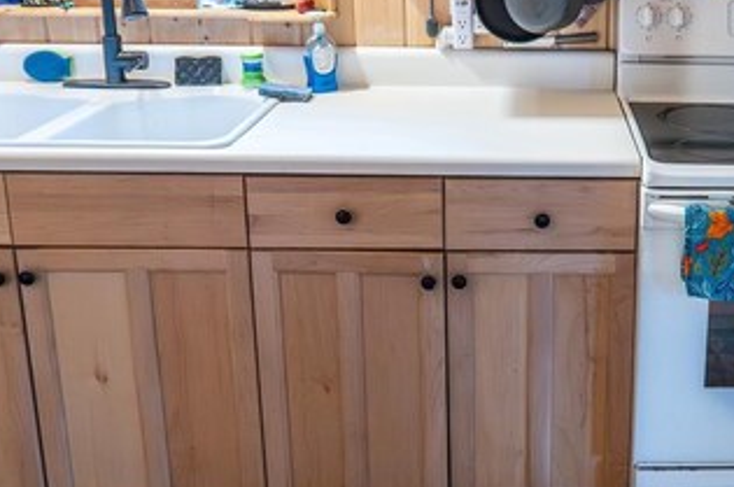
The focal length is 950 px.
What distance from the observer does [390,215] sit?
179cm

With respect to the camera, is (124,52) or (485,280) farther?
(124,52)

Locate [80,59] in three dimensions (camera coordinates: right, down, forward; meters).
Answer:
(-0.69, -0.45, 2.33)

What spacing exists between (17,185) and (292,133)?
0.52 m

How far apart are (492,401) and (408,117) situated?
1.99 ft

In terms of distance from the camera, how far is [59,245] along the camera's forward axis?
188 cm

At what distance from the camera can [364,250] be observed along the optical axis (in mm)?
1830

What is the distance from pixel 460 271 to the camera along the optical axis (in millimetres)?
1824

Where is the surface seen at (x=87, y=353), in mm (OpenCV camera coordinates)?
(-545, 210, 1960)

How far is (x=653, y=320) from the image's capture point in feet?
5.73

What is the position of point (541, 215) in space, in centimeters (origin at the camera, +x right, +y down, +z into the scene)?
(33, -5, 176)

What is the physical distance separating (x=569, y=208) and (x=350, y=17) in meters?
0.82

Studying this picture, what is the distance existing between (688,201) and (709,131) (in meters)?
0.33

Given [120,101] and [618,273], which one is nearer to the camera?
[618,273]

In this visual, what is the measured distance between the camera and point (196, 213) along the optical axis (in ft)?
6.00

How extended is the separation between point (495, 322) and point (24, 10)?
4.58ft

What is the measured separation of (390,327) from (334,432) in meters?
0.26

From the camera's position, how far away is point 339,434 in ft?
6.52

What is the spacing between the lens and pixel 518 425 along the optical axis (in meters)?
1.94

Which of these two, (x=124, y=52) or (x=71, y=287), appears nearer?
(x=71, y=287)

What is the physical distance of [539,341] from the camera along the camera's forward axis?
6.11ft
